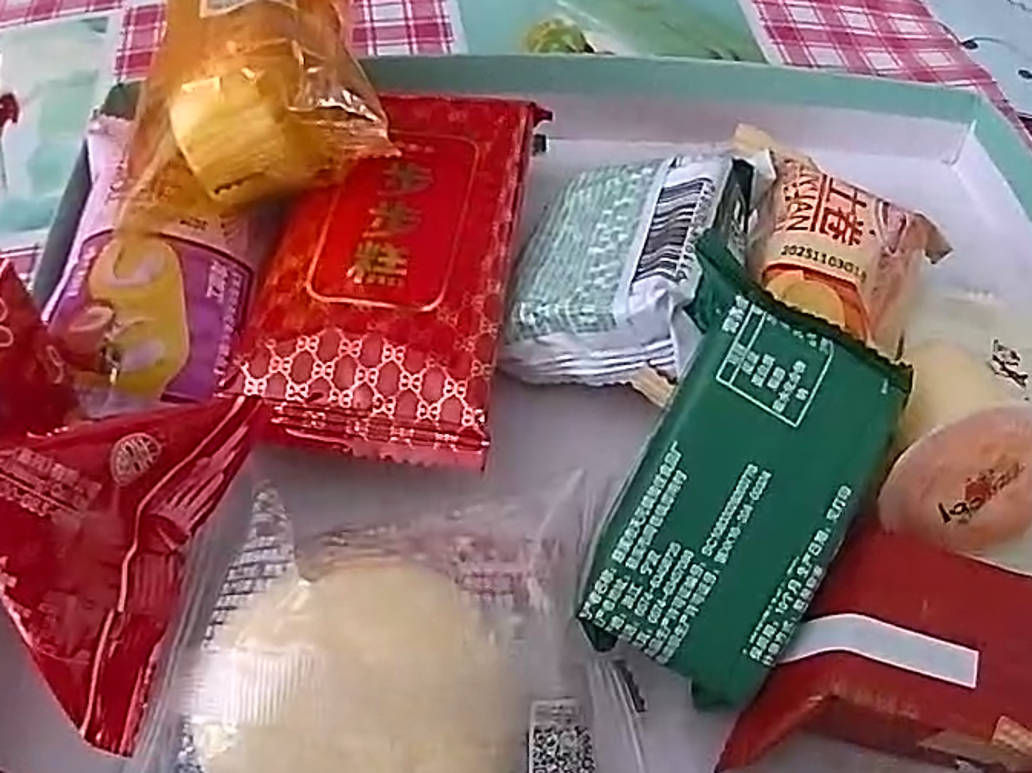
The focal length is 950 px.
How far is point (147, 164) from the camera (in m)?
0.202
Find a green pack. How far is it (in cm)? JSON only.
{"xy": [741, 494], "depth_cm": 16.8}
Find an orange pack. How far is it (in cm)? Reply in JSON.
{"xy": [249, 94], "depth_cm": 19.4}
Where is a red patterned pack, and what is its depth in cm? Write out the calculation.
Pixel: (394, 278)
Endpoints: (275, 250), (505, 291)
Apparent size = sqrt((505 - 275)^2 + (291 - 250)^2) = 234 px
Real size: about 5.6 cm
Distance = focal length * real size / apparent size = 950 * 5.6 / 234 = 22.7 cm
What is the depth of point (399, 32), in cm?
31.7
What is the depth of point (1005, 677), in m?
0.161
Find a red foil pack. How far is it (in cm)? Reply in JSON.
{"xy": [65, 525], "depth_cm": 15.4}
